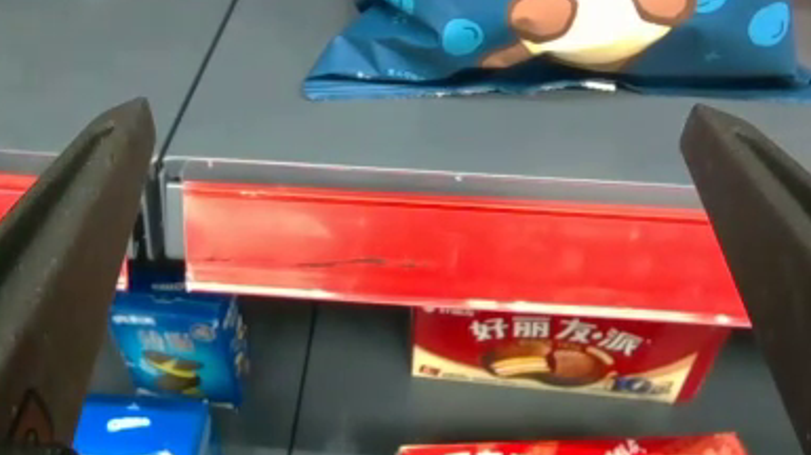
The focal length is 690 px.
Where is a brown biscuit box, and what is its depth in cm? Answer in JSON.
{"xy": [609, 357], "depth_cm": 61.8}
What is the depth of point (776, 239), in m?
0.09
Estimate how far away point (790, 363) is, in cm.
9.0
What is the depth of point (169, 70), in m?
0.30
